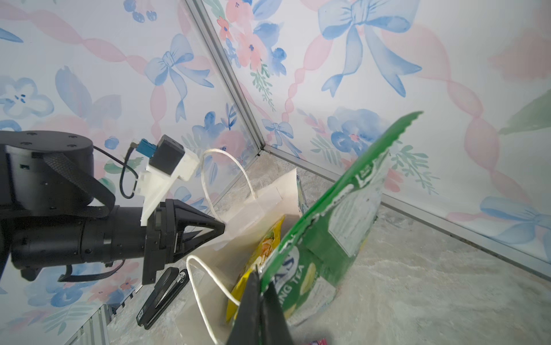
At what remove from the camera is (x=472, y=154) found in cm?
30.5

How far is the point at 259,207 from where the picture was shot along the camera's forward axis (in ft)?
0.996

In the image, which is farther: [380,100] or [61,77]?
[61,77]

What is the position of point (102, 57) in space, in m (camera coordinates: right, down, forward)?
(-0.342, -0.234, 0.415)

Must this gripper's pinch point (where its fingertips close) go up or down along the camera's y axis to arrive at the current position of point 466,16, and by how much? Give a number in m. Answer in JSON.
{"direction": "up", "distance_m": 0.216}

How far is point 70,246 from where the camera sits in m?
0.192

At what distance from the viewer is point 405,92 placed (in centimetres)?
31.3

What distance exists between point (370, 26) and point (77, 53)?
543 millimetres

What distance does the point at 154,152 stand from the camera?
0.208 m

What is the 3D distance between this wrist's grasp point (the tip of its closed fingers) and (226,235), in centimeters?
22.4

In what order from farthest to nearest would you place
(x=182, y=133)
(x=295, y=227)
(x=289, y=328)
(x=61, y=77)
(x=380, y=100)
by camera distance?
(x=182, y=133) → (x=61, y=77) → (x=380, y=100) → (x=295, y=227) → (x=289, y=328)

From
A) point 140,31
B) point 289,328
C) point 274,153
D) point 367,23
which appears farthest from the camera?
point 274,153

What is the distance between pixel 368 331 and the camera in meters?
0.350

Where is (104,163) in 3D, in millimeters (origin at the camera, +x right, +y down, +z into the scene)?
(-389, -23, 482)

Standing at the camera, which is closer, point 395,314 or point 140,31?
point 395,314

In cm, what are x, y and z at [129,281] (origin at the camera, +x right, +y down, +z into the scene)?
(-43.5, 33.7, 63.8)

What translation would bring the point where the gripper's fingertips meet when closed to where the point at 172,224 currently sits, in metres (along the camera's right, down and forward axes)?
(-0.103, 0.007, 0.134)

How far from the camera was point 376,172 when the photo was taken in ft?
0.317

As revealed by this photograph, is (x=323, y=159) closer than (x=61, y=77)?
No

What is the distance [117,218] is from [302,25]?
0.410 meters

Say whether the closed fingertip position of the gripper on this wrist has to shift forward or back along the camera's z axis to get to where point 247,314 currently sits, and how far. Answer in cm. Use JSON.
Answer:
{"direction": "back", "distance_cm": 2.8}

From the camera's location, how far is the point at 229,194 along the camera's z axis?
0.683 m

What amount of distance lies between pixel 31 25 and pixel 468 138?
0.749 meters

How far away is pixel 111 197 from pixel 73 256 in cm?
6.5

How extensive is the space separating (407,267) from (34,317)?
0.902 metres

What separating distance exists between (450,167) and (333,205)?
1.291 feet

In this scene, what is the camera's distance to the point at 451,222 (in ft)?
1.335
